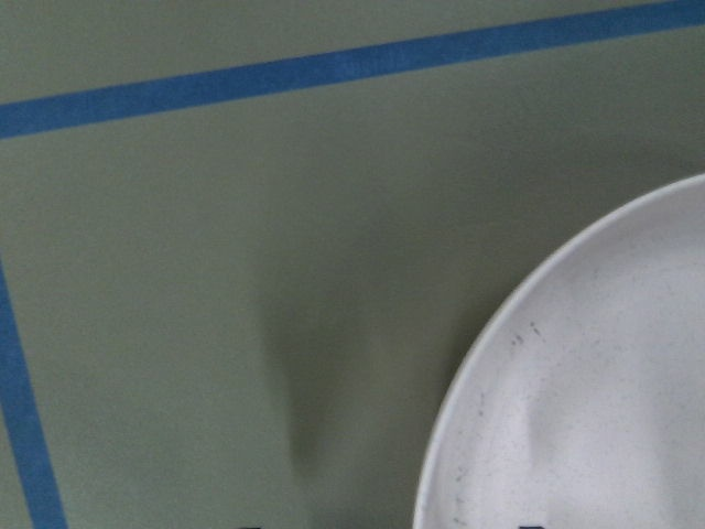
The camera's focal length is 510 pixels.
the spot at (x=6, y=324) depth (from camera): 15.7 cm.
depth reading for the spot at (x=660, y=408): 17.9 cm.
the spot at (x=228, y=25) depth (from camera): 16.1 cm.
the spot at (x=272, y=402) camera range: 17.0 cm.
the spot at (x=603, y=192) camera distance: 18.1 cm.
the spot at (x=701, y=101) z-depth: 18.4 cm.
